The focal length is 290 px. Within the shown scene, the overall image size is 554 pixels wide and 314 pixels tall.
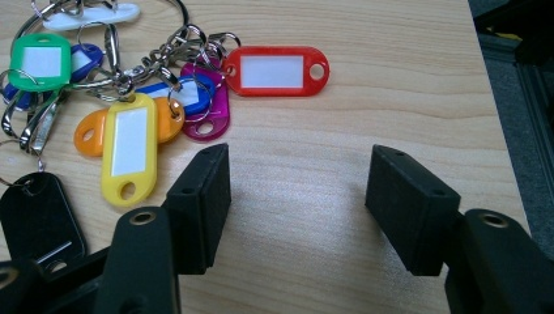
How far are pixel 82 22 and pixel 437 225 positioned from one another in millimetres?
183

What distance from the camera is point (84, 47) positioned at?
0.145 meters

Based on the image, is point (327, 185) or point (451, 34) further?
point (451, 34)

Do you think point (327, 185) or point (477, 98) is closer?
point (327, 185)

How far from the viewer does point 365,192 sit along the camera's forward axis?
113 mm

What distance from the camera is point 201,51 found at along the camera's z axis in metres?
0.119

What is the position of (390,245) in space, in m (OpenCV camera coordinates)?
(0.041, 0.032, 0.103)

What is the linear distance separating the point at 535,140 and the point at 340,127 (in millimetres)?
872

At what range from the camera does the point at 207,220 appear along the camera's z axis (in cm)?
7.0

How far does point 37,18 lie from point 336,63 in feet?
0.540

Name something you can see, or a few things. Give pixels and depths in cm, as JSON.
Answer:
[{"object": "key tags", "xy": [131, 98], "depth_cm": 11.6}]

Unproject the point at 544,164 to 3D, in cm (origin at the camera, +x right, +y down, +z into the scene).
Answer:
(65.6, 1.8, 69.1)

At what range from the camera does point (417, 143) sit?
0.123m

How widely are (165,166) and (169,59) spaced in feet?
0.188

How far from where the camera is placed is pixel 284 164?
11.8cm

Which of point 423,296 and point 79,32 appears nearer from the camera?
point 423,296

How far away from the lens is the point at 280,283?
0.097 meters

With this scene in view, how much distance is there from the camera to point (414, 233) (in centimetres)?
7.0
